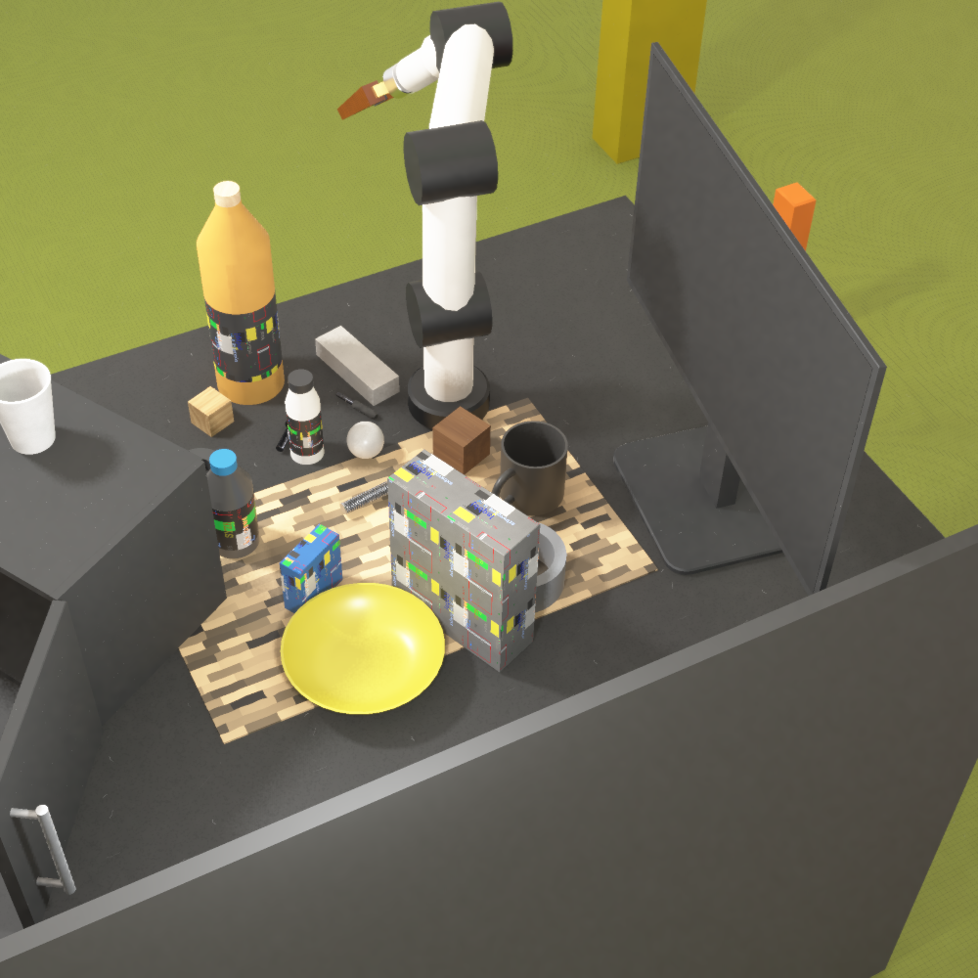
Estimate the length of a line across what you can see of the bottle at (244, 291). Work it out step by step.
Actual size ≈ 8.6 cm
Opposite edges: (204, 296), (274, 289)
Size in pixels = √((274 − 204)² + (296 − 289)²) = 70 px
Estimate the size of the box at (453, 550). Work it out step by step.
Actual size ≈ 19.7 cm
Opposite edges: (388, 504), (534, 608)
Size in pixels = √((534 − 388)² + (608 − 504)²) = 179 px
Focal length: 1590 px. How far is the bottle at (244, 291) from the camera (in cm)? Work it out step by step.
Distance from the camera = focal length × actual size ÷ size in pixels = 1590 × 8.6 ÷ 70 = 195.3 cm
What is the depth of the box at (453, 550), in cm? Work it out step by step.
Distance from the camera = focal length × actual size ÷ size in pixels = 1590 × 19.7 ÷ 179 = 175.0 cm
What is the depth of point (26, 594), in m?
1.835
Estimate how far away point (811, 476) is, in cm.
163.4
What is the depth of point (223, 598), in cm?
184.1
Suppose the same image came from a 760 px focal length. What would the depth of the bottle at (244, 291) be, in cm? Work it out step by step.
Distance from the camera = focal length × actual size ÷ size in pixels = 760 × 8.6 ÷ 70 = 93.4 cm
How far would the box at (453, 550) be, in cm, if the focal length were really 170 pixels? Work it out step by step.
Distance from the camera = focal length × actual size ÷ size in pixels = 170 × 19.7 ÷ 179 = 18.7 cm
